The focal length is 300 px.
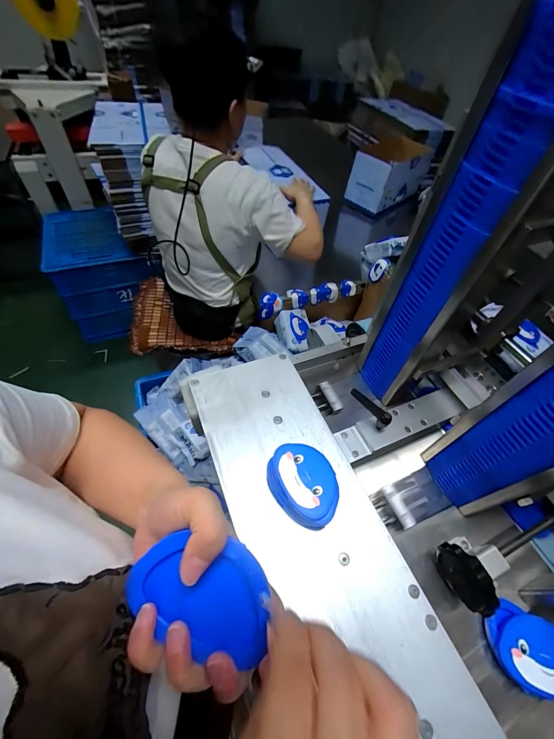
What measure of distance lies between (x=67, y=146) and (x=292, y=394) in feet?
5.769

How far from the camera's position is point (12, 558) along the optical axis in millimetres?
170

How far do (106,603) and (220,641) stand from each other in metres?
0.076

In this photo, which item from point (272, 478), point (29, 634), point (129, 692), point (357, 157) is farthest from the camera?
point (357, 157)

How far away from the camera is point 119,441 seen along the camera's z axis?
1.032 ft

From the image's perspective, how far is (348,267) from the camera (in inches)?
55.65

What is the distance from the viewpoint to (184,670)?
0.567ft

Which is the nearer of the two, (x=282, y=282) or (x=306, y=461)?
(x=306, y=461)

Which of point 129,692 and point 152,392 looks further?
point 152,392

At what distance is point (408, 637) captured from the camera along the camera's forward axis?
12.83 inches

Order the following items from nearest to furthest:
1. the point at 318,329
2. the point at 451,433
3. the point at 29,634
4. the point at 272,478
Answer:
the point at 29,634 → the point at 272,478 → the point at 451,433 → the point at 318,329

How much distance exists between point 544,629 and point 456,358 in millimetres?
352

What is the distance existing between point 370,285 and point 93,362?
1.476m

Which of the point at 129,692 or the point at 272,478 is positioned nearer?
the point at 129,692

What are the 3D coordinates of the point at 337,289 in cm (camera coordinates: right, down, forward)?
(20.8, -27.6, 103.4)

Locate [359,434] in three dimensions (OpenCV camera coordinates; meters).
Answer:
(0.128, 0.100, 0.468)

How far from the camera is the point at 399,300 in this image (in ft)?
1.452

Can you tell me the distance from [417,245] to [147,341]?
88.7 centimetres

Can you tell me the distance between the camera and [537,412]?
1.018 ft

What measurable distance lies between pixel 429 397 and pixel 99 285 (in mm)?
1563

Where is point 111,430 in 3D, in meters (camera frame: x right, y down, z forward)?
(-0.179, 0.066, 0.327)

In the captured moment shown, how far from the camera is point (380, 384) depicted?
0.538m

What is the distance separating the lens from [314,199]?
0.983 meters
